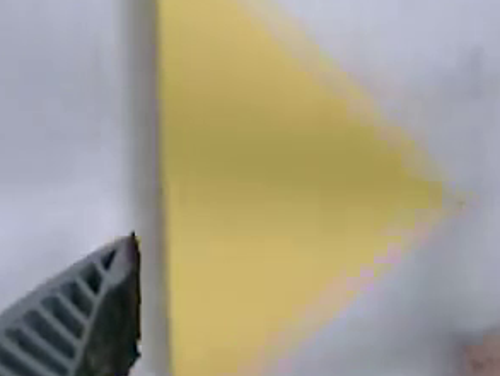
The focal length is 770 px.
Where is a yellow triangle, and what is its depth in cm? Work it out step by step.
Location: (260, 170)
Opposite edges: (159, 168), (425, 153)
Size in the image = √((425 - 159)² + (168 - 153)²) = 266 px
Real size ≈ 4.5 cm
Depth = focal length × real size / size in the image = 770 × 4.5 / 266 = 13.0 cm
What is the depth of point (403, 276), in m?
0.14
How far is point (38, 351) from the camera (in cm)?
10.1
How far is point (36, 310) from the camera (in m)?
0.11
